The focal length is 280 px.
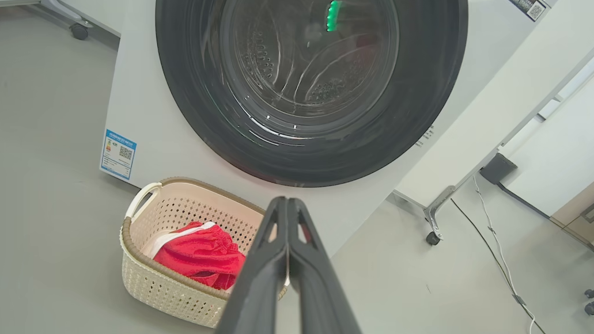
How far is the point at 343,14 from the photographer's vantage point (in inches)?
17.07

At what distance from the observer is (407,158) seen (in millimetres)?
515

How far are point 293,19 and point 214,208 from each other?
0.38 m

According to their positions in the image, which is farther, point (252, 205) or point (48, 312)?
point (252, 205)

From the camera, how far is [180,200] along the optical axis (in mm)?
541

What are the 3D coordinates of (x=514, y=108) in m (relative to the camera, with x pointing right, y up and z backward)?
(0.751, 0.203, -0.959)

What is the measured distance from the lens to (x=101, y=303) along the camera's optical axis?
0.41m

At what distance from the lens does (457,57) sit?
0.40 m

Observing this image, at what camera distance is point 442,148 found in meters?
1.06

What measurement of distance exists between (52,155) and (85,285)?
0.28m

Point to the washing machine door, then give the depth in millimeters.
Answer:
(193, 90), 459 millimeters

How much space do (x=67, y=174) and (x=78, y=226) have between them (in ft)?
0.39

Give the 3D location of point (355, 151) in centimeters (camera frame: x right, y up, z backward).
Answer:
(10.2, 2.6, -48.8)

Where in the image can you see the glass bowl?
[309, 56]

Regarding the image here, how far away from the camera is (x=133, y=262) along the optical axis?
0.38 meters

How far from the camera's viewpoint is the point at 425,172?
1120 mm

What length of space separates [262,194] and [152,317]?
0.975ft

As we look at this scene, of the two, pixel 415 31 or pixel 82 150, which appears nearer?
pixel 415 31

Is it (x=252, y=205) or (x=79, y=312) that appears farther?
(x=252, y=205)
